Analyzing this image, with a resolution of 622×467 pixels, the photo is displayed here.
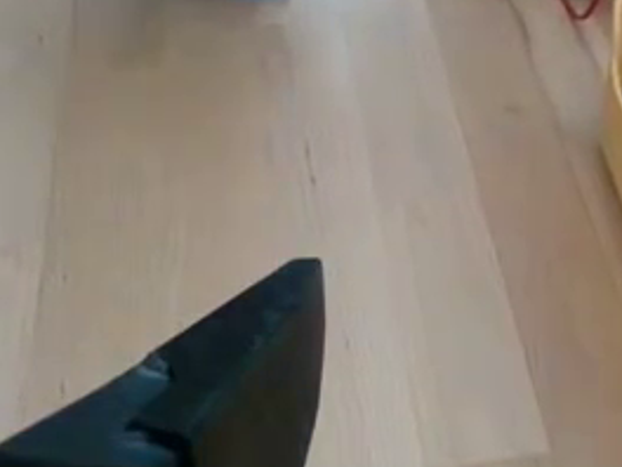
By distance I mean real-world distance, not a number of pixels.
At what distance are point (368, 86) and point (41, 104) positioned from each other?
155 millimetres

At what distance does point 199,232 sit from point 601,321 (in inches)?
6.78

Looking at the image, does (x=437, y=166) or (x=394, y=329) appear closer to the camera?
(x=394, y=329)

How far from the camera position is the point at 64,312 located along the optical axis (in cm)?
31.5

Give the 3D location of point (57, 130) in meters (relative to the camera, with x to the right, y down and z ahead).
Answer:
(-0.115, -0.048, 0.365)

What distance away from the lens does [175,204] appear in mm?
342

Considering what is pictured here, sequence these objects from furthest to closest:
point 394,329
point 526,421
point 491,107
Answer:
1. point 491,107
2. point 394,329
3. point 526,421

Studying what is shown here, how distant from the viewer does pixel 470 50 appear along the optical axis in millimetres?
392

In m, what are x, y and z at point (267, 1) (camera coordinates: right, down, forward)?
(-0.023, -0.126, 0.413)

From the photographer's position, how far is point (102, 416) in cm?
6.8

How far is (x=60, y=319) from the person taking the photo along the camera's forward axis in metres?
0.313

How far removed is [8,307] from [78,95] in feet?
0.368

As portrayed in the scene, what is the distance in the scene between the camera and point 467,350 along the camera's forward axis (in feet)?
0.991

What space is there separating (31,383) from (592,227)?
0.773ft

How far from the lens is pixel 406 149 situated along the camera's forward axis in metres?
0.357

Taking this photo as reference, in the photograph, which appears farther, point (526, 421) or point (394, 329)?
point (394, 329)

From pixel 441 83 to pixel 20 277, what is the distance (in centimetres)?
21.0

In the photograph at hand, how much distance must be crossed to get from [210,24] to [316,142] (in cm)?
9.6

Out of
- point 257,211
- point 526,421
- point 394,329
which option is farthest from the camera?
point 257,211

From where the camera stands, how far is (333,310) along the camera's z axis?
1.027 ft

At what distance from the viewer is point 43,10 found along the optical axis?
0.409 metres

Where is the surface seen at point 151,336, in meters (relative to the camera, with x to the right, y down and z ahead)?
(-0.060, 0.039, 0.309)

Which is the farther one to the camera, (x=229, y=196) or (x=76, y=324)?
(x=229, y=196)
